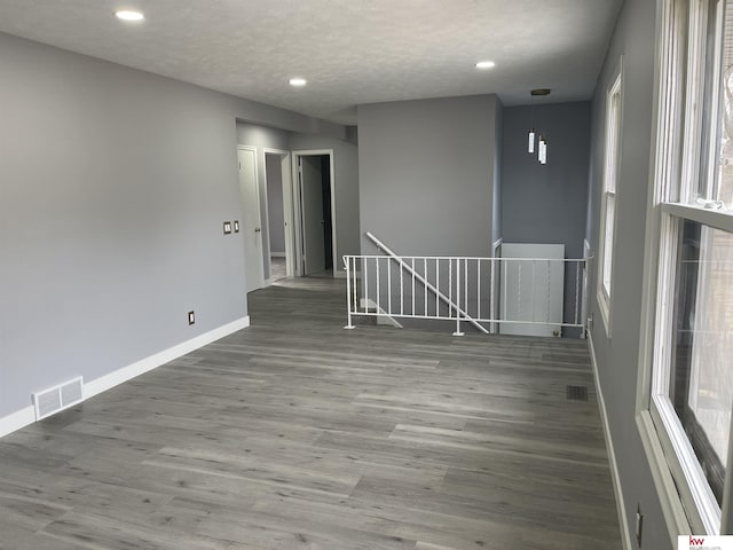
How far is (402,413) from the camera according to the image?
3.67 metres

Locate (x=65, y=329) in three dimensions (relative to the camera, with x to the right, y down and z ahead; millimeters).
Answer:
(-2214, 401, 3922)

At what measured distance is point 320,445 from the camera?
127 inches

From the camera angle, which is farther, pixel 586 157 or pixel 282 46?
pixel 586 157

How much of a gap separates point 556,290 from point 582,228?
0.93m

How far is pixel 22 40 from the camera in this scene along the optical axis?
11.6ft

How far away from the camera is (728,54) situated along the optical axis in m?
1.29

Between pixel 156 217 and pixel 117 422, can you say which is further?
pixel 156 217

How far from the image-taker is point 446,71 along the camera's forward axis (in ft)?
15.8

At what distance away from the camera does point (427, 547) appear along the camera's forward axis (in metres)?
2.29

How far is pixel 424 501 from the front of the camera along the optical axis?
263 cm

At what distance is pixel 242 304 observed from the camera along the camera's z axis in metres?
6.14

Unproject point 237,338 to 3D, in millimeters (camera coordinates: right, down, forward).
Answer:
(-1378, 680, 5695)

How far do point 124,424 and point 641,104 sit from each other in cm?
356

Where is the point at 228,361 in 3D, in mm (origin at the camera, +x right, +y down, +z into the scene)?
(-1275, 799, 4922)

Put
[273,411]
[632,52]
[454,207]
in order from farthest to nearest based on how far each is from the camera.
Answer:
1. [454,207]
2. [273,411]
3. [632,52]

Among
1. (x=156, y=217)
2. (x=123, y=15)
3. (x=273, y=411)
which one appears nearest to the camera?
(x=123, y=15)

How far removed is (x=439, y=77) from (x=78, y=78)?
120 inches

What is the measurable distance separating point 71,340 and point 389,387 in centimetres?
242

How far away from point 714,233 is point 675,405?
1.98 feet

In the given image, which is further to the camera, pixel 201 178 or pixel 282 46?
pixel 201 178

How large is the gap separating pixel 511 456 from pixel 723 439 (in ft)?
6.42

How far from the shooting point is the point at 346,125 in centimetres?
889
